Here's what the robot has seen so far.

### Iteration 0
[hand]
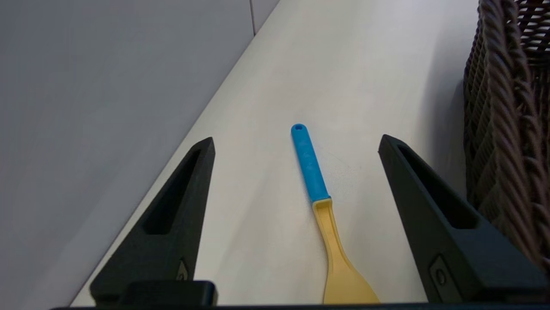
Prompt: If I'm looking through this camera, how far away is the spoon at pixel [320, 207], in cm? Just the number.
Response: 22.1


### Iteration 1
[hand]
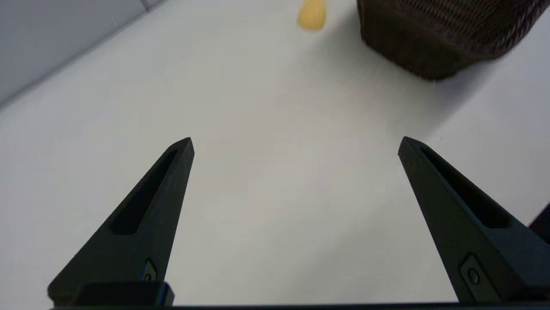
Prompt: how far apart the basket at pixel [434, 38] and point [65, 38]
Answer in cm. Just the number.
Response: 48.7

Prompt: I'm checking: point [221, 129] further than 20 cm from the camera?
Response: yes

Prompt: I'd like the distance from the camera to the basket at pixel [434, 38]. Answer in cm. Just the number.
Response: 31.0

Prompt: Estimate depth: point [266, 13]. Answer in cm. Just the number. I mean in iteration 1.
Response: 43.4

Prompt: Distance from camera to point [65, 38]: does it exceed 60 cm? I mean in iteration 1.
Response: no

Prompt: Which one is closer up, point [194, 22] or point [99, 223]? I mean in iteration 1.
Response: point [99, 223]

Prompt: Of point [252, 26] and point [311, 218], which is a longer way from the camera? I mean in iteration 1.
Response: point [252, 26]

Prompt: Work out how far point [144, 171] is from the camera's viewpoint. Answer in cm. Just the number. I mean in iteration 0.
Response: 23.0

